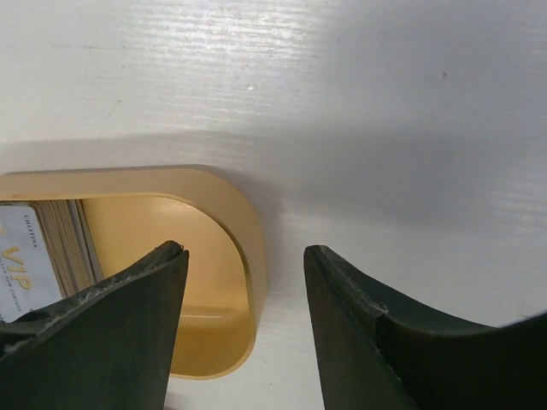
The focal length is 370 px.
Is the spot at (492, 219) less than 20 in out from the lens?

Yes.

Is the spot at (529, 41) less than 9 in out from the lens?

Yes.

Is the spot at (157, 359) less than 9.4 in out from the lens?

Yes.

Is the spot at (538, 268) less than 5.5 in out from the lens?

No.

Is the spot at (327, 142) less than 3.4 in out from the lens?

No.

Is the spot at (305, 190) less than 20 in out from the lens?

Yes.

